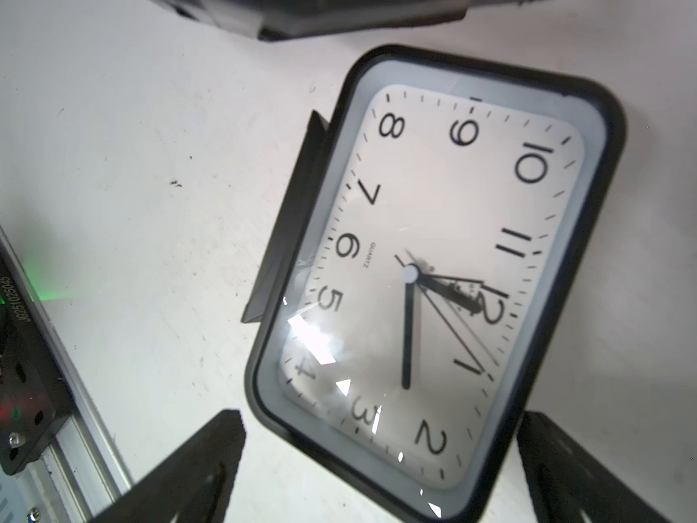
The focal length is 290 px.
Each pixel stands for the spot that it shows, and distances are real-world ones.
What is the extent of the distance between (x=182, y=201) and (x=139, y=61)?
0.107 metres

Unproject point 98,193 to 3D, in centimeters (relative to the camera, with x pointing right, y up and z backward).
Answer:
(-17.9, 4.6, -22.9)

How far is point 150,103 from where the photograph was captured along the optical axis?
21.3cm

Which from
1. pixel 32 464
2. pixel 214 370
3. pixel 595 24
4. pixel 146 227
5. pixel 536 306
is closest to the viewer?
pixel 536 306

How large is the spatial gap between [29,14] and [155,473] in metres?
0.388

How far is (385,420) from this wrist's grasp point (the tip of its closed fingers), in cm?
1.7

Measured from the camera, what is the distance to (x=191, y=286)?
19.1 centimetres

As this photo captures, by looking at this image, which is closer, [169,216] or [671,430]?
[671,430]

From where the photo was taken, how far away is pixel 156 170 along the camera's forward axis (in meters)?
0.208

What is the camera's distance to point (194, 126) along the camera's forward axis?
19.6cm

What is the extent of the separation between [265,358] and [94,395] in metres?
0.172

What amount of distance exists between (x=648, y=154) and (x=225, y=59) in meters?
0.227

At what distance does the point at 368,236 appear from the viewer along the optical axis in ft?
0.387

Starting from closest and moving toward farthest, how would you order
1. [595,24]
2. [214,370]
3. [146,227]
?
[595,24], [214,370], [146,227]

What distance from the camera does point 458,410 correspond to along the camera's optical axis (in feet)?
0.329

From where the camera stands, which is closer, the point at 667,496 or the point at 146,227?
the point at 667,496

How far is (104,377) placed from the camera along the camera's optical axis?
0.217 metres

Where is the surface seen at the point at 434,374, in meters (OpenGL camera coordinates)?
(0.032, -0.038, -0.105)

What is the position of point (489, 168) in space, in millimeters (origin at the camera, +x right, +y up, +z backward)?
(51, 31, -101)

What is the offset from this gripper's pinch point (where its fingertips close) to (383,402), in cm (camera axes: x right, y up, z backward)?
(0.4, 0.0, -1.7)

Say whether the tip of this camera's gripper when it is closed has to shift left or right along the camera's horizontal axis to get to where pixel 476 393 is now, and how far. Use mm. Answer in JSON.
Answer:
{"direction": "right", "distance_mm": 35}

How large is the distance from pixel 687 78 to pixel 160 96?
11.10 inches

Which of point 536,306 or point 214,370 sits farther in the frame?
point 214,370

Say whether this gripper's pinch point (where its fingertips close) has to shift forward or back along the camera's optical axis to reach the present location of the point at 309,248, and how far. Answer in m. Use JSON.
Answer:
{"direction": "forward", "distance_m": 0.032}

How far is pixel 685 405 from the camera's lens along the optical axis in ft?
0.323

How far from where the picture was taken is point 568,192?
90mm

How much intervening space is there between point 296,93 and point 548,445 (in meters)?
0.183
